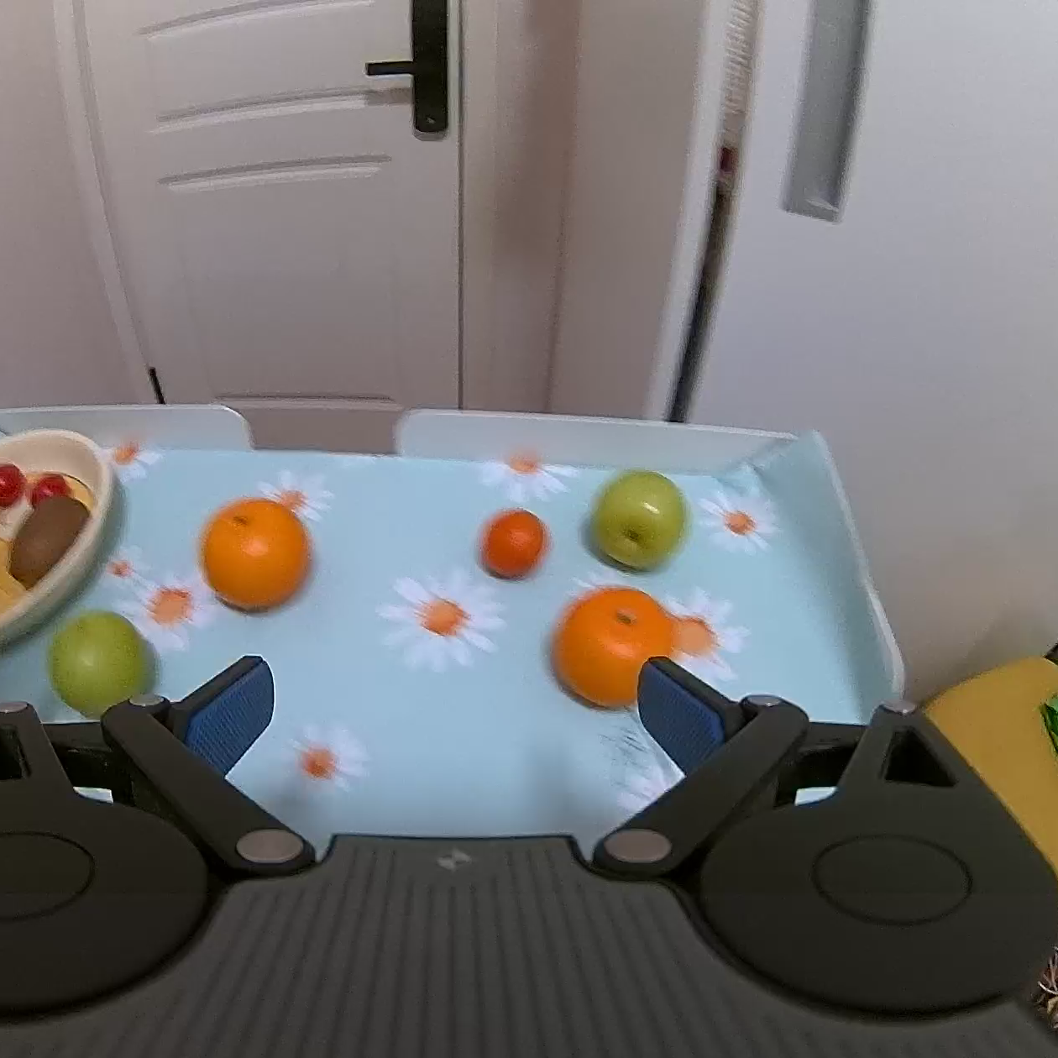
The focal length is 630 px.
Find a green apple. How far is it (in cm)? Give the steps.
Pixel: (641, 510)
Edge pixels: (603, 554), (674, 484)
Apparent size = √((674 − 603)² + (554 − 484)²) = 100 px
True size ≈ 5.5 cm
Distance from the camera = focal length × true size / apparent size = 630 × 5.5 / 100 = 34.6 cm
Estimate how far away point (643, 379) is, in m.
0.48
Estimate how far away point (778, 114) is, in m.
0.30
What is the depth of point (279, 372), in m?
1.41
